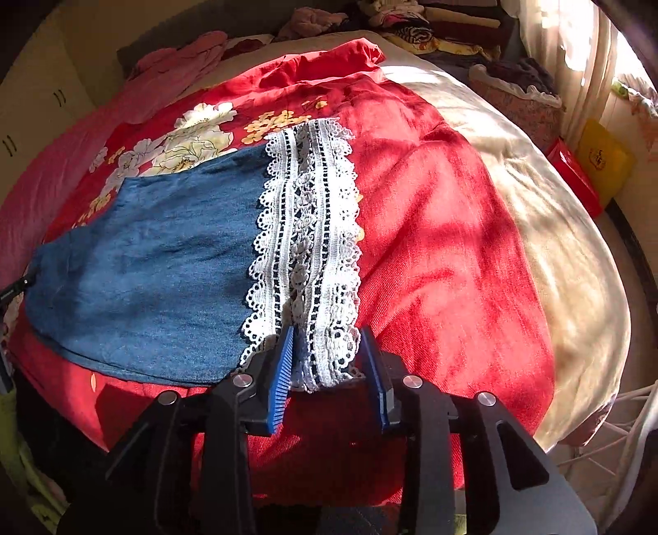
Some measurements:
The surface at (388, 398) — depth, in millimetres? I'd say 70 millimetres.
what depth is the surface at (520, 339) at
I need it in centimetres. It's about 10.7 centimetres away.
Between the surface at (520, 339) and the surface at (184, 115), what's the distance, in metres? Somewhere around 0.581 metres.
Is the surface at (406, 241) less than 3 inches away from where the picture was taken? no
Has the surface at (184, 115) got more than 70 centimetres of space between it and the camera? no
